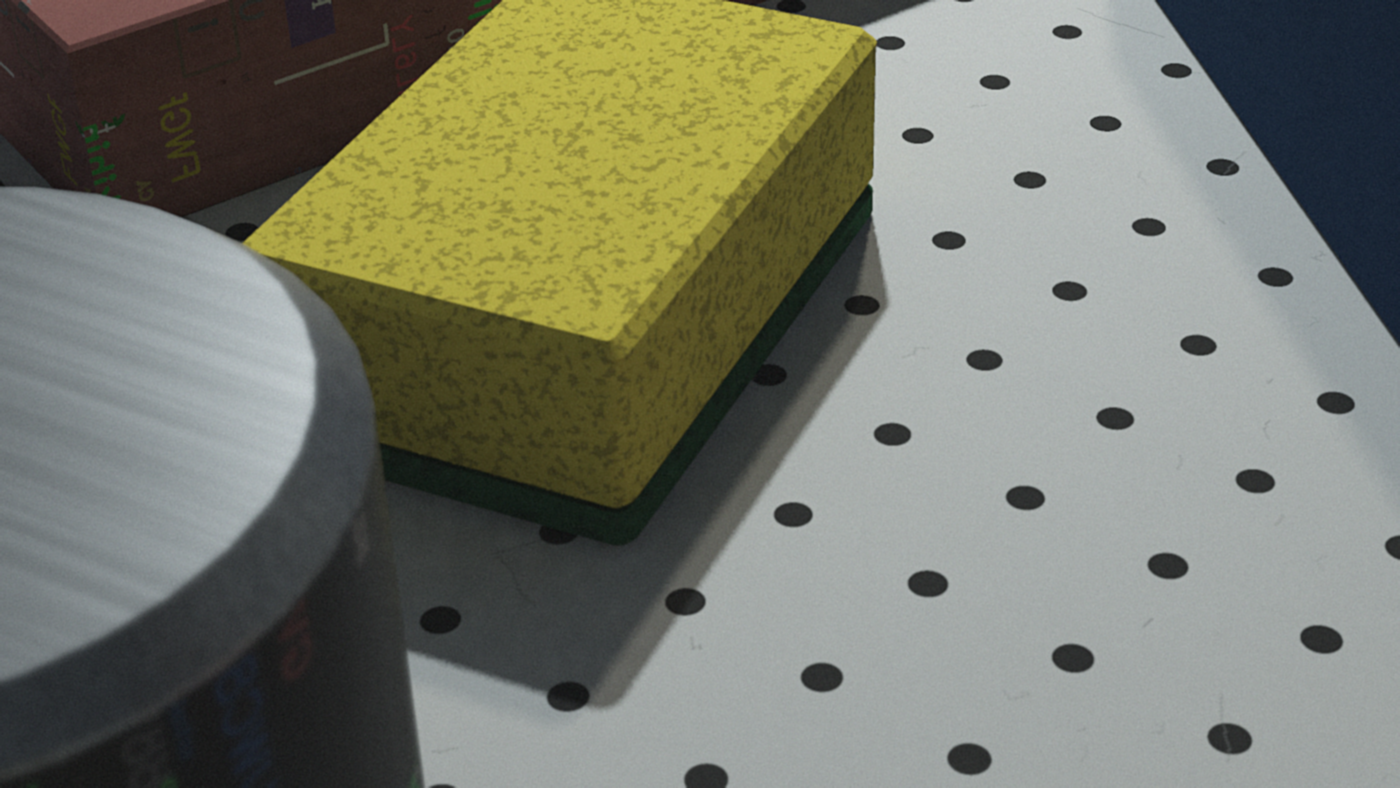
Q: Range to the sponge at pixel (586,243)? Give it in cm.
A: 33.8 centimeters
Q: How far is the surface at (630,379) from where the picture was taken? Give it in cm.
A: 32.4 centimeters
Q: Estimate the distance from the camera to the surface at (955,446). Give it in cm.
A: 35.6 centimeters
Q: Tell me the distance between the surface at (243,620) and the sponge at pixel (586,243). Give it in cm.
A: 17.2 centimeters
